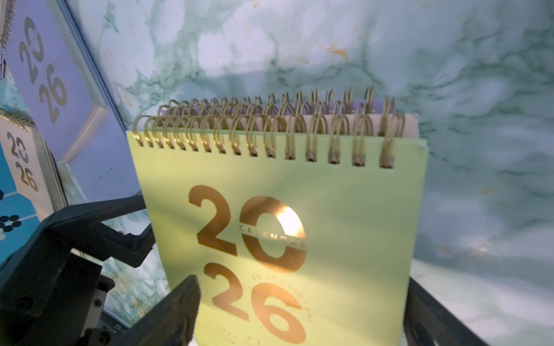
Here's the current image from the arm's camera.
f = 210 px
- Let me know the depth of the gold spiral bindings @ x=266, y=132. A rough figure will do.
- around 3 inches
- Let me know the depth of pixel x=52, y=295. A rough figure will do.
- around 6 inches
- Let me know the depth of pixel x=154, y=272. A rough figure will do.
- around 10 inches
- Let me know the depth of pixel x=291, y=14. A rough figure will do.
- around 4 inches
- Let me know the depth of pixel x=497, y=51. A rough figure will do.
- around 3 inches
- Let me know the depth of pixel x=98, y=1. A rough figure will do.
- around 7 inches
